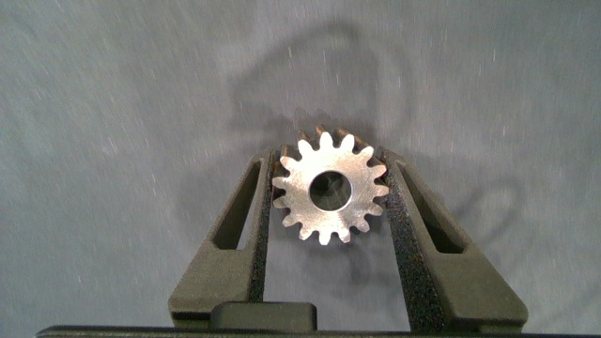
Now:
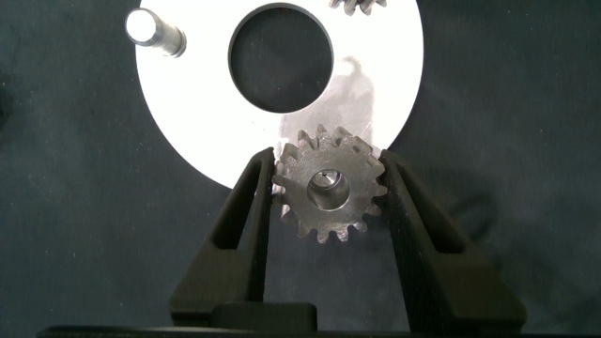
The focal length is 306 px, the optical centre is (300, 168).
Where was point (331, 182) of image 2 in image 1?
moved
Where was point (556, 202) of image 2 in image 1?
out of view
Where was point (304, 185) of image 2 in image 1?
moved
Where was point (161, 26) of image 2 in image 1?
out of view
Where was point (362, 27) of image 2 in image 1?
out of view
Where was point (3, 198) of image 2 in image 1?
out of view
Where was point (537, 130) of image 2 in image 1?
out of view
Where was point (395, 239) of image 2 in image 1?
on the gripper
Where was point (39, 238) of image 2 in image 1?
out of view
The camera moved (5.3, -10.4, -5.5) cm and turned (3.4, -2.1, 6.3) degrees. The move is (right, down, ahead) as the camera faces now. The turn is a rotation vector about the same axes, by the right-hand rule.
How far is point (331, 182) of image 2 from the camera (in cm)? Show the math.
In image 1: it moved, so can't triangulate
Depth ≈ 12.4 cm
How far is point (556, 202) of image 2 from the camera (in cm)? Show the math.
In image 1: out of view, so can't triangulate
Depth ≈ 17.4 cm
